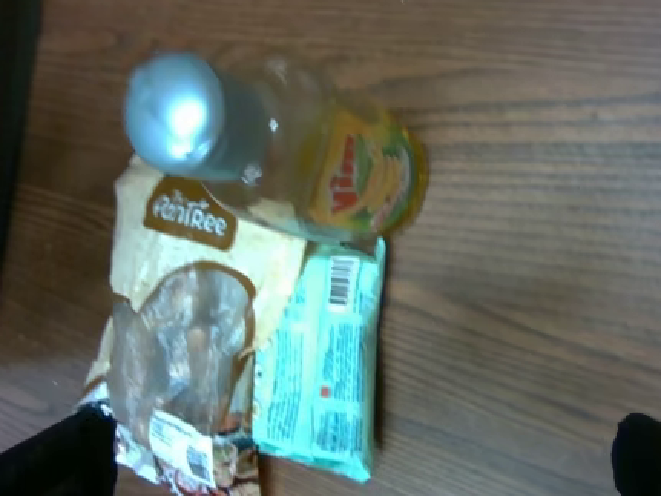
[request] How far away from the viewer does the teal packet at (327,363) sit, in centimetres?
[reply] It's about 26.6cm away.
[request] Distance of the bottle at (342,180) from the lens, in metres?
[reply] About 0.178m from the camera.
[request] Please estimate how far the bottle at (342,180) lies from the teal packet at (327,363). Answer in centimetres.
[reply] About 12.3cm, straight-line.
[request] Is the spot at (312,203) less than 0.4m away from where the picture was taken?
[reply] Yes
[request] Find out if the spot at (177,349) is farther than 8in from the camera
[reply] Yes
